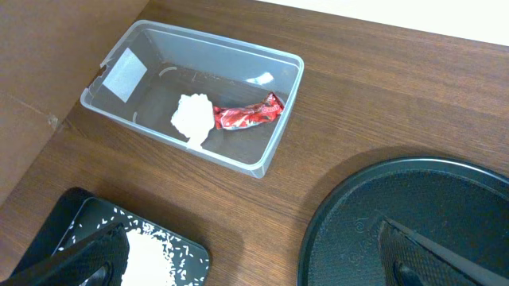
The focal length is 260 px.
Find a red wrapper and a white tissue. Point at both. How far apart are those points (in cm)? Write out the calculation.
Red wrapper: pixel (239, 117), depth ~ 43.2 cm
White tissue: pixel (193, 122), depth ~ 44.4 cm
Gap in the image plane ~ 8.0 cm
Depth gap = 44.4 - 43.2 = 1.2 cm
Straight-line distance = sqrt(gap in the image plane**2 + depth gap**2) = sqrt(8.0**2 + 1.2**2) = 8.1 cm
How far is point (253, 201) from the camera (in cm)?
40.4
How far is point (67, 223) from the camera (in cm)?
42.1
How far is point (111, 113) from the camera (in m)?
0.466
